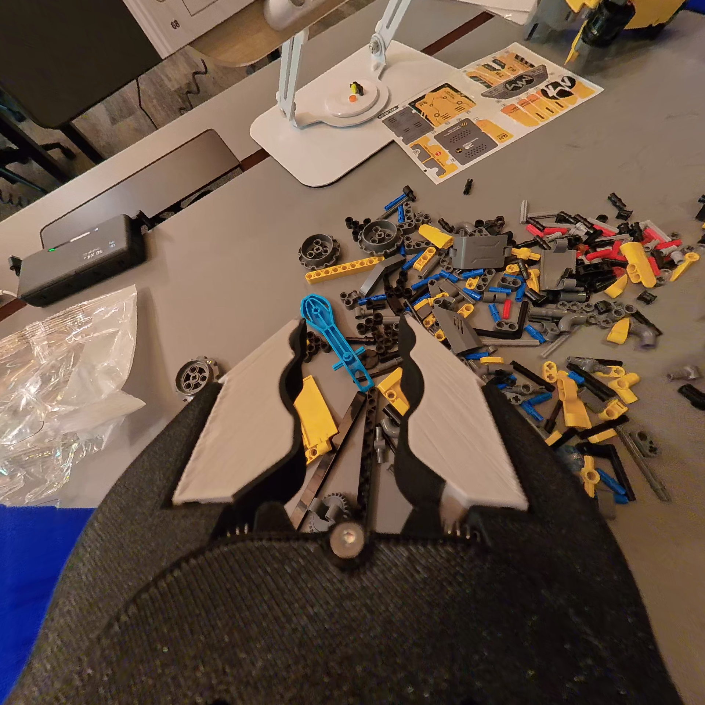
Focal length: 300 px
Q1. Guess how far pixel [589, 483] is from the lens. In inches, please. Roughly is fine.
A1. 7 inches

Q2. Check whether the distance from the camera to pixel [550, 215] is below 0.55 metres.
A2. yes

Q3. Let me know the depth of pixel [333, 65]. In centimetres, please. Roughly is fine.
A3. 39 centimetres

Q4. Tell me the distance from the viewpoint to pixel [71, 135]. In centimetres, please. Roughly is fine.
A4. 136 centimetres

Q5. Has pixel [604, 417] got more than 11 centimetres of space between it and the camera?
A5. yes

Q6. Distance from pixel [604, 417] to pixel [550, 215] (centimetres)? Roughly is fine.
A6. 17 centimetres

